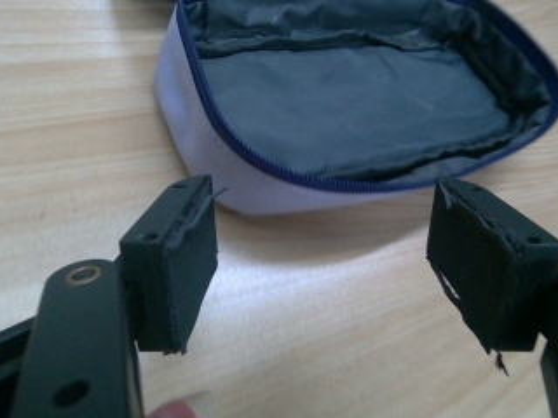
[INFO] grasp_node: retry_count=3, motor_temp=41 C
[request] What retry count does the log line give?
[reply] The log line gives a retry count of 3.
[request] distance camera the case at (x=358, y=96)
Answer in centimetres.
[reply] 21.3 centimetres.
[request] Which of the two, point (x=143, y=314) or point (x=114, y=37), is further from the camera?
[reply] Point (x=114, y=37).
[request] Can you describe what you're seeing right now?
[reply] I see an open, pale case with a dark lining and a navy zip on a light wooden surface, with the two dark, worn-edged fingers of my gripper in front of it.
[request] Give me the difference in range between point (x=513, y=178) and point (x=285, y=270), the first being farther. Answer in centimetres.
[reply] 6.9 centimetres.
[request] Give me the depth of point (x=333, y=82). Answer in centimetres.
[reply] 21.2 centimetres.
